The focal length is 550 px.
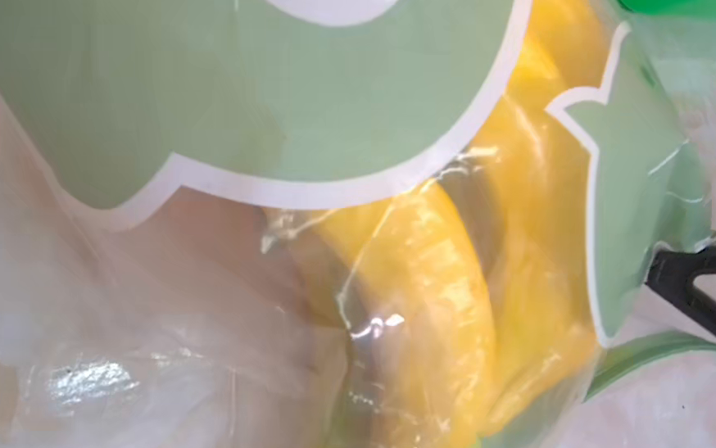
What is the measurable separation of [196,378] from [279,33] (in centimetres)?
12.5

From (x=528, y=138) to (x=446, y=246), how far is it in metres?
0.035

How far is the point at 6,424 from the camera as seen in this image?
0.514 feet

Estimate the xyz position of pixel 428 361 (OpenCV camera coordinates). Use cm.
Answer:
(1.6, 3.0, 12.7)

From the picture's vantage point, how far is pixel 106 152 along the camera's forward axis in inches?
4.27

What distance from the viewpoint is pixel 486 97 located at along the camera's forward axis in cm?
12.9

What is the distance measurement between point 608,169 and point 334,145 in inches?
3.05

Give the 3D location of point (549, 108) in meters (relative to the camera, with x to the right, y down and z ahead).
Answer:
(0.046, -0.026, 0.141)

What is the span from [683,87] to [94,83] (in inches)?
16.74

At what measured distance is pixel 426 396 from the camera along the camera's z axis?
0.128 meters

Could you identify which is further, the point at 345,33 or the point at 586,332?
the point at 586,332

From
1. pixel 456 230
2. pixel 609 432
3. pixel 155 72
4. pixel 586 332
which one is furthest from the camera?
pixel 609 432

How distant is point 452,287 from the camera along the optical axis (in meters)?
0.126

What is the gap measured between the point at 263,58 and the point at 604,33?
10.0 centimetres

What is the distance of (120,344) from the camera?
179mm

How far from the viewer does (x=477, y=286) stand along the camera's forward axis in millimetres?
129

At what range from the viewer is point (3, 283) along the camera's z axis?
0.541ft

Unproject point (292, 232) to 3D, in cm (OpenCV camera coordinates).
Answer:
(-1.5, 0.2, 11.6)

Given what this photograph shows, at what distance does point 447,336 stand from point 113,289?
11.8 cm

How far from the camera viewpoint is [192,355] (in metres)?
0.191

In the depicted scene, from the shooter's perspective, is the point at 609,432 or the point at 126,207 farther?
the point at 609,432

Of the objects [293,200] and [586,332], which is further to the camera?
[586,332]

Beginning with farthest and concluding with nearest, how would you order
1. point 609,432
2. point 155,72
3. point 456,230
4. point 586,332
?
point 609,432 → point 586,332 → point 456,230 → point 155,72
